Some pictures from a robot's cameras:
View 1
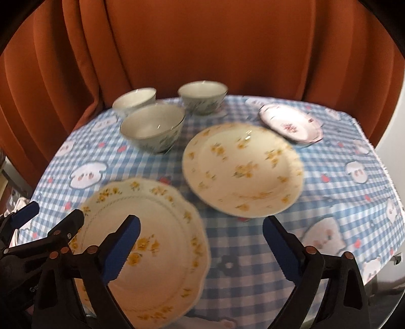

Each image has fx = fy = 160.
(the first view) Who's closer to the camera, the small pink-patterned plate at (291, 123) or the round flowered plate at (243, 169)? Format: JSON {"answer": "round flowered plate"}
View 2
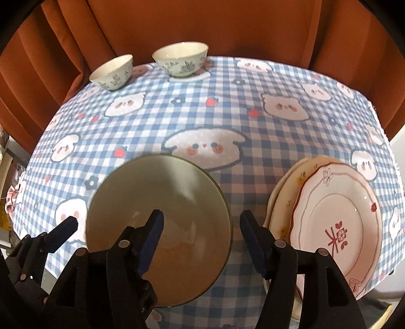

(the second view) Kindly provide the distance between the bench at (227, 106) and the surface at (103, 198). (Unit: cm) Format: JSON {"answer_cm": 23.9}
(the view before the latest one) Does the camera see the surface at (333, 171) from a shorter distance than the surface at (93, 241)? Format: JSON {"answer": false}
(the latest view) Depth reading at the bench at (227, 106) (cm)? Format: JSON {"answer_cm": 25.6}
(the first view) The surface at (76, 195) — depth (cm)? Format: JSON {"answer_cm": 24.5}
